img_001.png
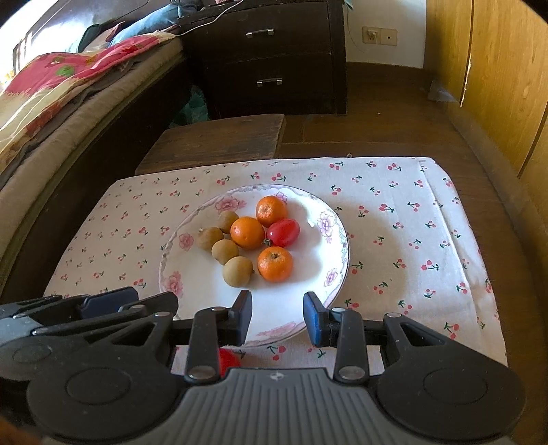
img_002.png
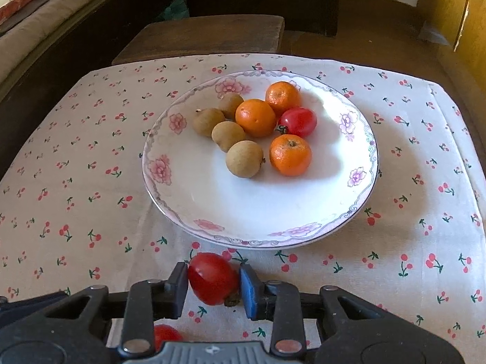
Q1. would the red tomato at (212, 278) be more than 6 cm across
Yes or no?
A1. no

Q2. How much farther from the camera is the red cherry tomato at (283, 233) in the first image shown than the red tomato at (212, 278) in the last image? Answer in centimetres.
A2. 11.5 cm

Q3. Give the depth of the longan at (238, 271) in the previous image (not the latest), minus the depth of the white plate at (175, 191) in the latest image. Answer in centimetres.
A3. 3.5 cm

